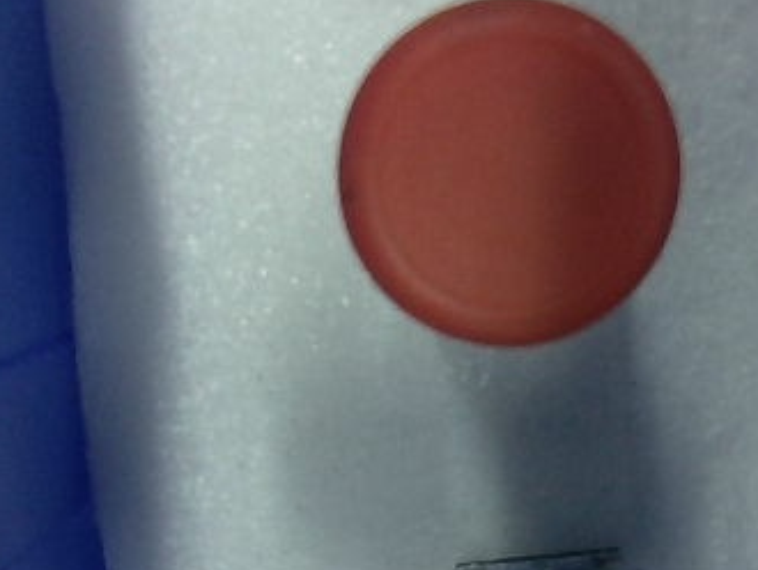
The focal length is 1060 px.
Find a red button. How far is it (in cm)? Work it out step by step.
Location: (511, 157)
Opposite edges: (341, 171), (678, 171)
Apparent size = 678 − 341 = 337 px
Real size ≈ 3.7 cm
Distance = focal length × real size / apparent size = 1060 × 3.7 / 337 = 11.6 cm
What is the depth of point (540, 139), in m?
0.116
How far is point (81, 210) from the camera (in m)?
0.192
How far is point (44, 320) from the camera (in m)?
0.190
